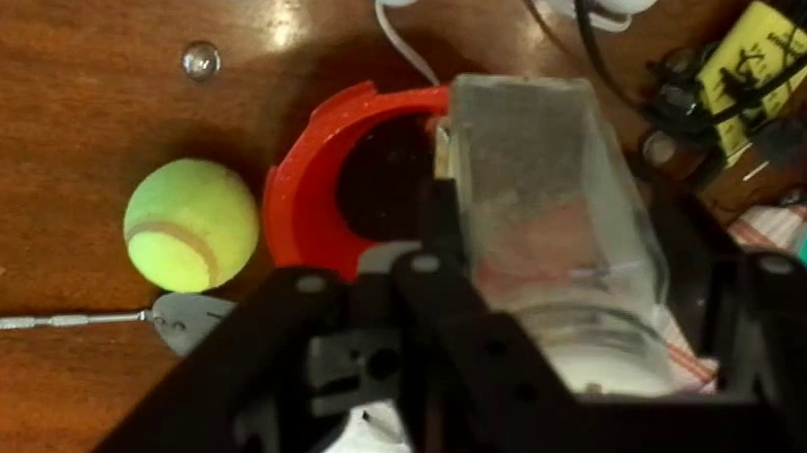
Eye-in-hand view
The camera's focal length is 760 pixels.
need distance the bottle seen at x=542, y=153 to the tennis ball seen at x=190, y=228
21 cm
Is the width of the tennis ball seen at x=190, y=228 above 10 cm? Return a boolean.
false
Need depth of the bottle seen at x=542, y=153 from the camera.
18 cm
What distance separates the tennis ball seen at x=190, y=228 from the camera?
34 cm
